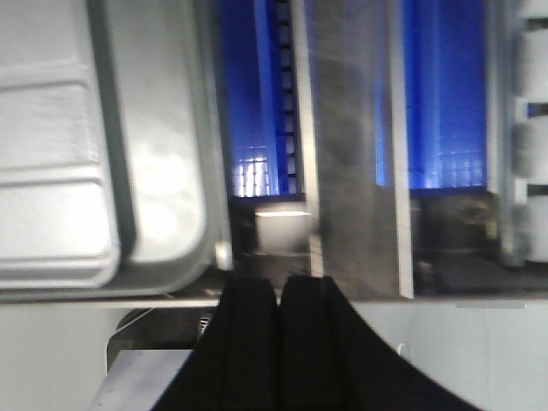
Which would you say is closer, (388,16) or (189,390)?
(189,390)

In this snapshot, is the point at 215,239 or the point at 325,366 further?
the point at 215,239

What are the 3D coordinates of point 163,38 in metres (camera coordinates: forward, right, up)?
(0.169, -0.043, 0.060)

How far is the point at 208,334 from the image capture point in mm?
87

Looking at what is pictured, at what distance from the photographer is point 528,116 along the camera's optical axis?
197mm

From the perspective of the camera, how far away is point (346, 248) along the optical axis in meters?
0.18

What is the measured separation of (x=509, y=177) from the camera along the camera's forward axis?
7.87 inches

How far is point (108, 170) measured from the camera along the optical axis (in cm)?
17.0

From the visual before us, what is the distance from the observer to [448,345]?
923 millimetres

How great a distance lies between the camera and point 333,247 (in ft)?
0.60

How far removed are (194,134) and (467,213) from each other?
140mm

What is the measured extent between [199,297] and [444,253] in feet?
0.40

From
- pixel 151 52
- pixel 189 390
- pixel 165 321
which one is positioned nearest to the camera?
pixel 189 390

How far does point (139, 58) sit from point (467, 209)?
0.17 meters

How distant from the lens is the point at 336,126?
18.5cm

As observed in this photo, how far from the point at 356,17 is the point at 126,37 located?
9.4 centimetres

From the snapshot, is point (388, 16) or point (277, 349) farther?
point (388, 16)

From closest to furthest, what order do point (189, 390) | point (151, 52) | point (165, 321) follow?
point (189, 390)
point (151, 52)
point (165, 321)

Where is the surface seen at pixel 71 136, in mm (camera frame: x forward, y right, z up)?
(173, -82, 22)

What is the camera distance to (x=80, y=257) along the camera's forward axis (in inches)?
6.87

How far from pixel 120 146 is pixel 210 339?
11.0 centimetres

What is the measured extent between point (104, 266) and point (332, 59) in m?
0.13

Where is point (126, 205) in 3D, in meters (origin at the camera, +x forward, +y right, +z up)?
(0.173, -0.060, -0.006)
